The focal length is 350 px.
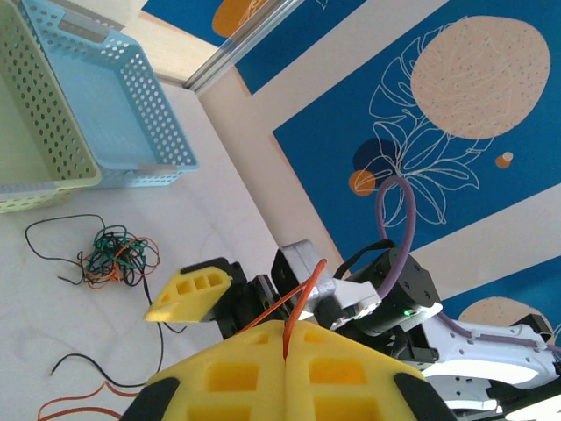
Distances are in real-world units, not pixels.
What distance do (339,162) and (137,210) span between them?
1.524 feet

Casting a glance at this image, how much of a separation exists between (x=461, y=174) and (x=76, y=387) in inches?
28.92

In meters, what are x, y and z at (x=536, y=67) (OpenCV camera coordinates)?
(0.476, -0.264, 0.634)

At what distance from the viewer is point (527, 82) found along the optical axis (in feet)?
2.111

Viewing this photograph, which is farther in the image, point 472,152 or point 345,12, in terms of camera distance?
point 345,12

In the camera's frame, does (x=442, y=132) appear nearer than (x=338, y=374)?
No

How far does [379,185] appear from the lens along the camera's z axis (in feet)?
2.571

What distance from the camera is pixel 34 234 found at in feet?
1.376

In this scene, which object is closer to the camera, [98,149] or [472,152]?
[98,149]

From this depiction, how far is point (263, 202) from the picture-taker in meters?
0.913

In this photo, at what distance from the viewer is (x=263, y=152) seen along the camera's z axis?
89.7 centimetres

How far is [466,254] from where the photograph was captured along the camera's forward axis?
720 millimetres

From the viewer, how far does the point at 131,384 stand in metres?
0.423

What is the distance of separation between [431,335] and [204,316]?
0.240 meters

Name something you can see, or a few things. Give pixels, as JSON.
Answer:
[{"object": "orange cable", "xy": [304, 292]}, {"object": "loose black cable", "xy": [91, 363]}]

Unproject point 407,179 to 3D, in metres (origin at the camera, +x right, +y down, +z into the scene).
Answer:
(0.277, -0.067, 0.756)

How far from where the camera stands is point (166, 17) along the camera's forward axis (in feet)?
2.278

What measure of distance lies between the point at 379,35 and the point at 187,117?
0.478 metres
